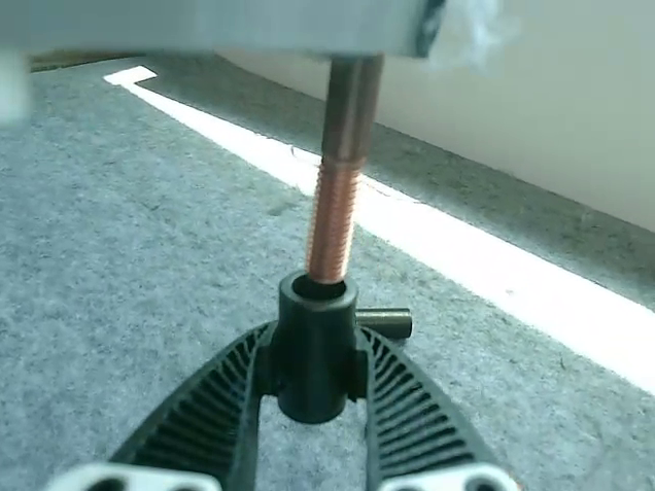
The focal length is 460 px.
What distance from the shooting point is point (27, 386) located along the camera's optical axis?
234mm

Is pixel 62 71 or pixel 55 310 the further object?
pixel 62 71

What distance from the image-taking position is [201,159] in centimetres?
44.2

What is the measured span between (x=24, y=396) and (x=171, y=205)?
181mm

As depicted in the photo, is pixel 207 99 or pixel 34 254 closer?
pixel 34 254

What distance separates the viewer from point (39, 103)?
1.676 ft

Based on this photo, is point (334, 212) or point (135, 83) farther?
point (135, 83)

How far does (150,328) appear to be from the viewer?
0.27 m

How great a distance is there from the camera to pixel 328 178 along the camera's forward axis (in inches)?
3.62

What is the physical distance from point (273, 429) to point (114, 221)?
21.1 cm

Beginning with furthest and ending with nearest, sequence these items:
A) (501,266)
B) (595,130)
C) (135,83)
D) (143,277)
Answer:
(135,83)
(595,130)
(501,266)
(143,277)

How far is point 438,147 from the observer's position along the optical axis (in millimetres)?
507

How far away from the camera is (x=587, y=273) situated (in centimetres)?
34.7

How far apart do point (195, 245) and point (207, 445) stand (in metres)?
0.27

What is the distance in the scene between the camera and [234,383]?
96mm

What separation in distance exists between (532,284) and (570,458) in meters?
0.13

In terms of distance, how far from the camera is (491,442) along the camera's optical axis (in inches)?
9.02

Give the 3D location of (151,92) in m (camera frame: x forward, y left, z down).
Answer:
(0.563, 0.210, -0.183)

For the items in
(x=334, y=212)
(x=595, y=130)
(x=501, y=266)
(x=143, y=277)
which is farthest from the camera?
(x=595, y=130)

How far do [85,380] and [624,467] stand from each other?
10.70 inches

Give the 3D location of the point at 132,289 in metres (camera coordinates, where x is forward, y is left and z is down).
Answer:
(0.294, 0.122, 0.028)

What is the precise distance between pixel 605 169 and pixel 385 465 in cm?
42.6

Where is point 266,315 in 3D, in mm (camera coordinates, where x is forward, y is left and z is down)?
(285, 37, 43)
